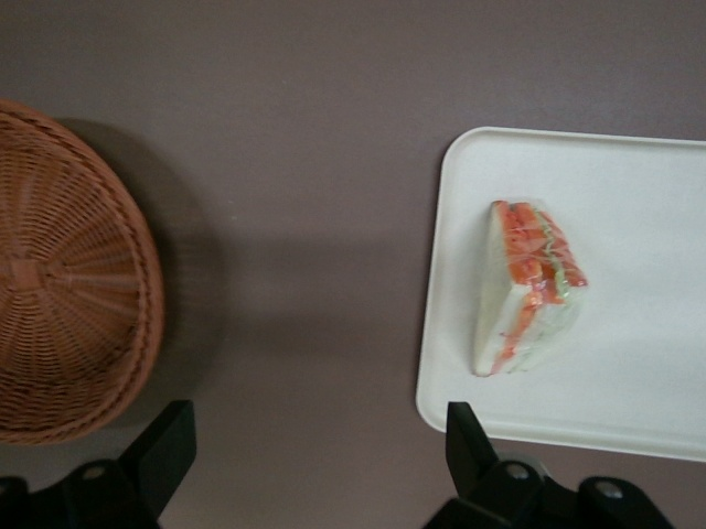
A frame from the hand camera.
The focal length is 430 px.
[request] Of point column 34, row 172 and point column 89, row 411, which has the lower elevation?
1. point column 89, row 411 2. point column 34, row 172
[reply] 2. point column 34, row 172
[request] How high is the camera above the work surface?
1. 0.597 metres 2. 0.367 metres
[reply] 2. 0.367 metres
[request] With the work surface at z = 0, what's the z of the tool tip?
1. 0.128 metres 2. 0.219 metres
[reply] 2. 0.219 metres
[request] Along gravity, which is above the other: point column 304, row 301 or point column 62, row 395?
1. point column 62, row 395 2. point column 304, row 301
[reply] 1. point column 62, row 395
